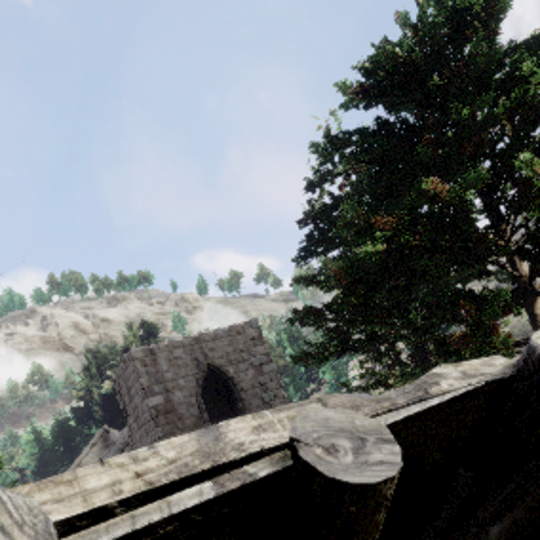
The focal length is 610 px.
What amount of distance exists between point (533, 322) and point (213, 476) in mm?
8264

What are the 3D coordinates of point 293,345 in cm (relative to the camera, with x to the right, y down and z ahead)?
(304, 960, 7446)

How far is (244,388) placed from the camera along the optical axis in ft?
84.8

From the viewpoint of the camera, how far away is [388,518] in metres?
2.20

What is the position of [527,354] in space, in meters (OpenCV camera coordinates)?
(0.82, 0.28, 1.90)

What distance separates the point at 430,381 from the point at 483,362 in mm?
255

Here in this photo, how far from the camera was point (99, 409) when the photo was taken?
60.0 m

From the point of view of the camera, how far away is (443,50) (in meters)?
8.62

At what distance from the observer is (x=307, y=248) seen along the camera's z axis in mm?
18206

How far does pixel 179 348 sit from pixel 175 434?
3638 millimetres

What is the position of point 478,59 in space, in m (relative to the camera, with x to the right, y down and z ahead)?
(2.46, -2.38, 7.63)

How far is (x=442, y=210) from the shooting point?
7359 millimetres

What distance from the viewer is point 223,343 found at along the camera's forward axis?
1038 inches

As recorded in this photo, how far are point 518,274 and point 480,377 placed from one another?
24.9 ft

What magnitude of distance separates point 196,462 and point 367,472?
1.36 feet

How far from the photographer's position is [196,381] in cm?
2509

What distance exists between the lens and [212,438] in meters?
1.50

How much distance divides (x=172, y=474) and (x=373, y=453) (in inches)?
19.7
